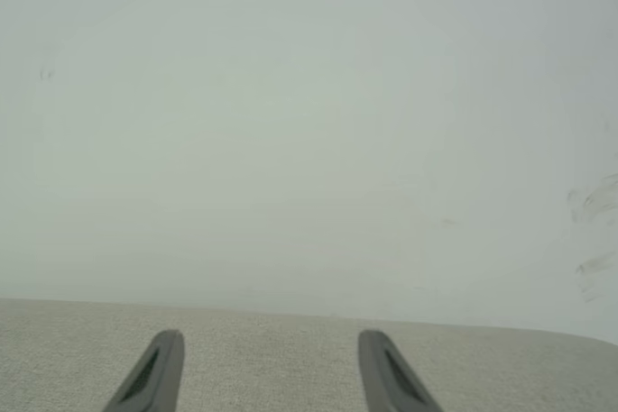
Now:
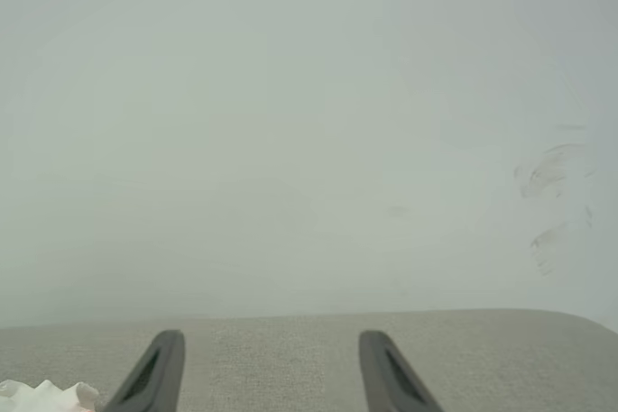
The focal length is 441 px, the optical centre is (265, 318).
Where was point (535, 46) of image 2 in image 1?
[603, 72]
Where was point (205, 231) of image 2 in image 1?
[252, 225]
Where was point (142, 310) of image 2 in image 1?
[182, 297]
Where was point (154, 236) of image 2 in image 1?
[202, 226]
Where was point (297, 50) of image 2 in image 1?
[364, 56]
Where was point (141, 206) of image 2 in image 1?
[192, 196]
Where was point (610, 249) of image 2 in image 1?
out of view
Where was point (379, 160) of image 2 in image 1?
[433, 172]
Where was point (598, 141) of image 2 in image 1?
out of view
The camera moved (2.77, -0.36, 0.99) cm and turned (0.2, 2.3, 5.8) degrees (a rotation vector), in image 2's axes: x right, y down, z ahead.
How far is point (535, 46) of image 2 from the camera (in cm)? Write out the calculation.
In image 1: (603, 72)
Lens distortion: too large to triangulate
Estimated depth: about 50.7 cm
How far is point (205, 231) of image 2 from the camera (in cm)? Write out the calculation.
In image 1: (252, 225)
Lens distortion: small
With the camera's turn undone = (252, 225) rotated by (-0.2, -2.3, -5.8) degrees = (225, 229)
Shift in x = 225 - 205 = 20 px
Pixels from centre = 225 - 265 = -40 px
Depth = (focal length * move right - pixels from centre * move ahead) / shift = (441 * 2.77 - (-40) * 0.99) / 20 = (1221.57 - (-39.6)) / 20 = 1261.17 / 20 = 63.1 cm
